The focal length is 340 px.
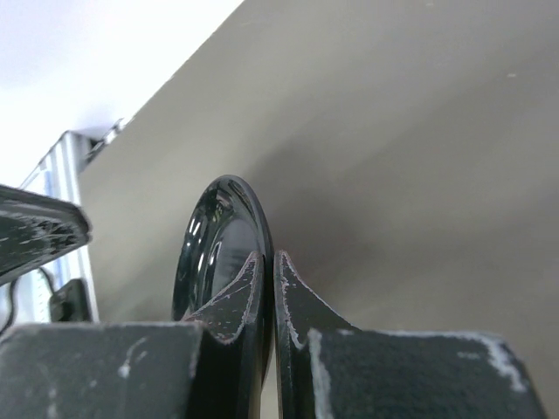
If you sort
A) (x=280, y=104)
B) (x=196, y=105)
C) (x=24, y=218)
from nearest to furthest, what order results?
(x=24, y=218), (x=280, y=104), (x=196, y=105)

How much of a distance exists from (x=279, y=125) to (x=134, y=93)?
27.2cm

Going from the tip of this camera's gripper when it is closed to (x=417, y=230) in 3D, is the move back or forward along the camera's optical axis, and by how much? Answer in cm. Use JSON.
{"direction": "forward", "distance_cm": 5.1}

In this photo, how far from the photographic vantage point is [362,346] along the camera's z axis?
0.033 metres

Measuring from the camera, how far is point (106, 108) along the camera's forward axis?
0.457 metres

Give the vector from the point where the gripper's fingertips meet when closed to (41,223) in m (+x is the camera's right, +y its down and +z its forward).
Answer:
(-0.078, -0.016, -0.033)

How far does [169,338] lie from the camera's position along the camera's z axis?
0.033m

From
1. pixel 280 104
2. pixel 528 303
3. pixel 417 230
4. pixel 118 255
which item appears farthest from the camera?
pixel 118 255

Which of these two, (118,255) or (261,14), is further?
(118,255)

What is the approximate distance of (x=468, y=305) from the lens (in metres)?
0.181

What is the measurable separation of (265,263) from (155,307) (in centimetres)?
23.7

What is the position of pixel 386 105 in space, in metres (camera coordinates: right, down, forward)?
(0.069, -0.070, 0.221)

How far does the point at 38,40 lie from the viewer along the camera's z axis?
35.2 centimetres

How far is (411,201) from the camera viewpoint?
0.670 feet

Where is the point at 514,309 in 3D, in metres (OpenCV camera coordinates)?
(0.118, 0.049, 0.169)

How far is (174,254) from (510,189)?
0.867 ft

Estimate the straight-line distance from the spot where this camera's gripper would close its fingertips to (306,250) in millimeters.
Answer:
94

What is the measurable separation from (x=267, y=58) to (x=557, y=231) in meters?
0.232

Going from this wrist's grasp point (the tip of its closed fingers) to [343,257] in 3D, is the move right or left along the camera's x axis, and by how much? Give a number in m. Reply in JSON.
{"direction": "right", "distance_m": 0.046}

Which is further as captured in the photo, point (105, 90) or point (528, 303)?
point (105, 90)

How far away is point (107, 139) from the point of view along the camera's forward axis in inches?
17.66

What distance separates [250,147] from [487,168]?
17.0 centimetres

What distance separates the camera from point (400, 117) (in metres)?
0.215

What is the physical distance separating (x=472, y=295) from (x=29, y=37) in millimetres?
455

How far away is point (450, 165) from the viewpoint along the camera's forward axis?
0.639 ft

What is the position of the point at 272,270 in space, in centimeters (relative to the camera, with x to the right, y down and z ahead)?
(-0.2, 2.0, 12.0)

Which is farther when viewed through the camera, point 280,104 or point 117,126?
point 117,126
